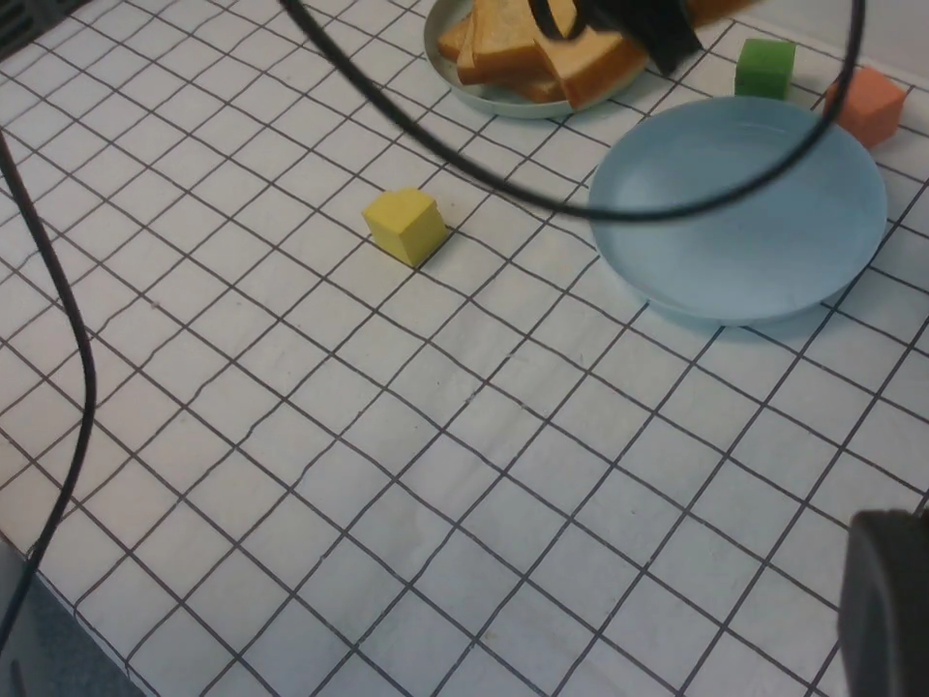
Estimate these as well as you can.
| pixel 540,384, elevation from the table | 0mm. |
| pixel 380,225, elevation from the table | 36mm. |
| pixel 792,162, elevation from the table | 19mm. |
